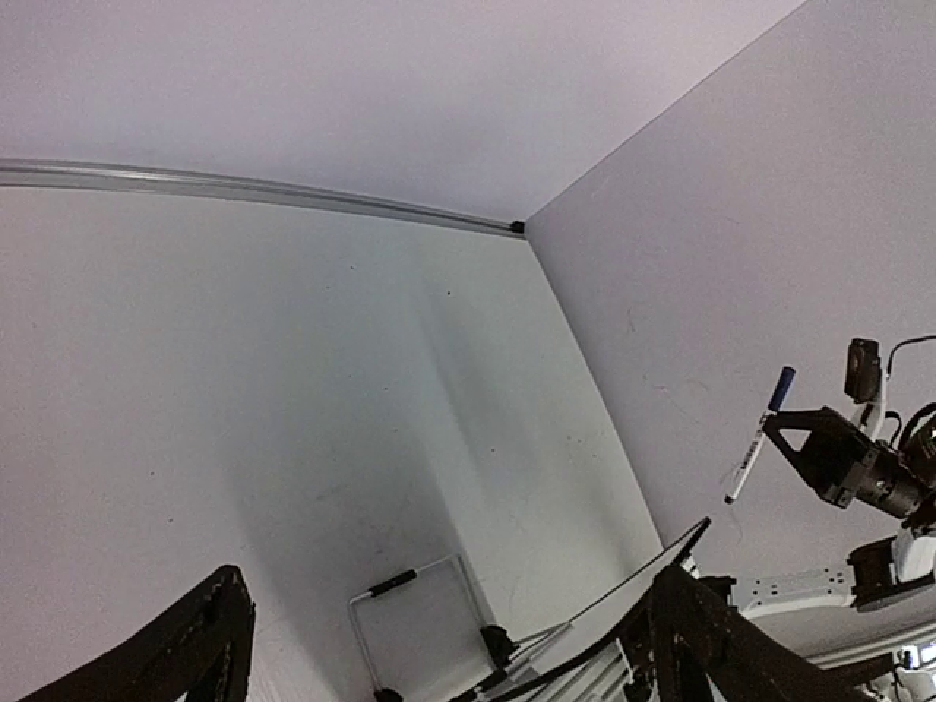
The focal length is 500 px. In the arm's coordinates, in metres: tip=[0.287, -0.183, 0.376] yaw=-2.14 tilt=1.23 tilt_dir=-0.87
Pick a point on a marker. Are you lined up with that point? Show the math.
Marker: pixel (781, 394)
Going straight down, the gripper lands at: (167, 622)
Offset right in the image ≈ 0.378 m
Offset up in the image ≈ 0.190 m
Image right, in the arm's axes = (cos(yaw), sin(yaw)) = (cos(-2.14), sin(-2.14)) = (-0.539, -0.842)
Image up, in the arm's axes = (-sin(yaw), cos(yaw)) = (0.842, -0.539)
Move = offset right × image right + offset up × image up = 0.378 × (-0.539, -0.842) + 0.190 × (0.842, -0.539) = (-0.044, -0.421) m
Target = tip + move = (0.287, -0.183) + (-0.044, -0.421) = (0.243, -0.604) m
Distance to move = √((-0.044)² + (-0.421)²) = 0.423 m
Lined up (within 0.02 m)? 0.423 ≥ 0.02, so no
